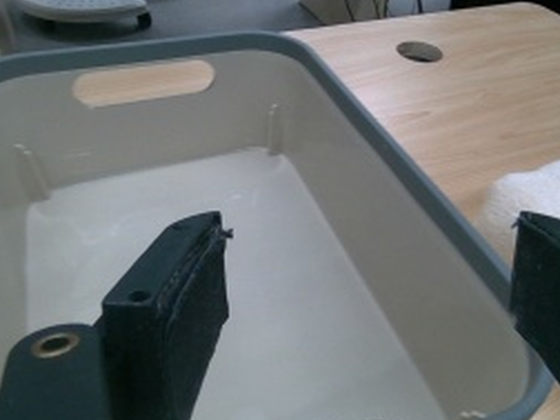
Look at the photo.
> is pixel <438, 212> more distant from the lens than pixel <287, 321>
Nope
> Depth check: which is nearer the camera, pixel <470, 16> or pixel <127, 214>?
Pixel <127, 214>
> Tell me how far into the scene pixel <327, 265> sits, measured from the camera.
Approximately 28.0 cm
